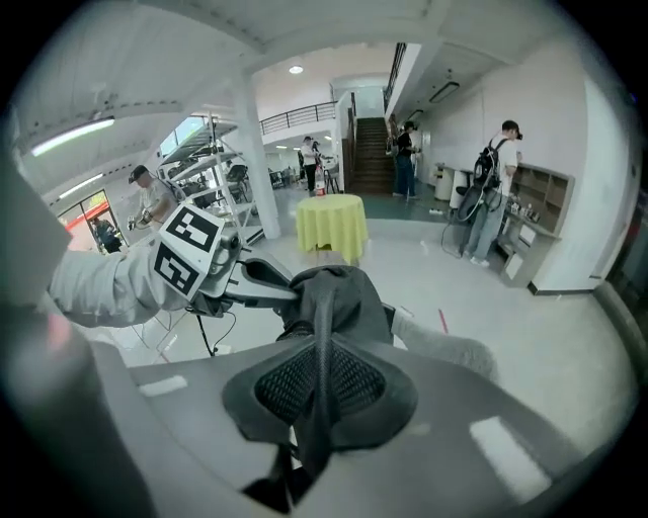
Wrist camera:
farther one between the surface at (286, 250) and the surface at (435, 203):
the surface at (435, 203)
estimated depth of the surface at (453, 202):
2.23 meters
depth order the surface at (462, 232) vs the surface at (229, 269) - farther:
the surface at (462, 232)
